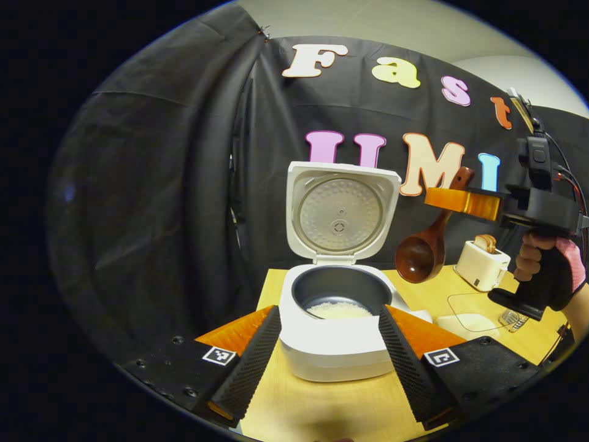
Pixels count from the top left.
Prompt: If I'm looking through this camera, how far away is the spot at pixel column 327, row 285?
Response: 414 mm

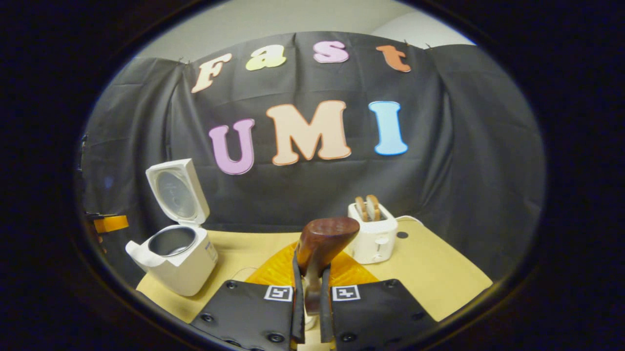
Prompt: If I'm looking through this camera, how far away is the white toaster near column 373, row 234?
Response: 94 mm

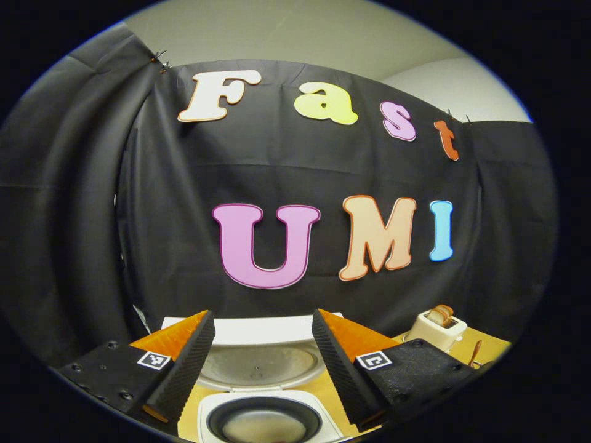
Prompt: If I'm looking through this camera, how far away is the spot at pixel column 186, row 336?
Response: 82 mm

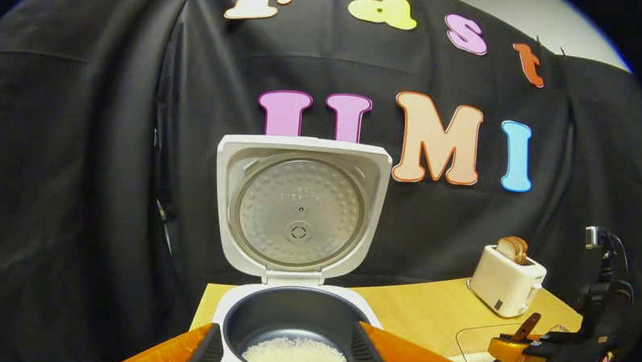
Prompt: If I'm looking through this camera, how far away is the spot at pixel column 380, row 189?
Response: 329 mm

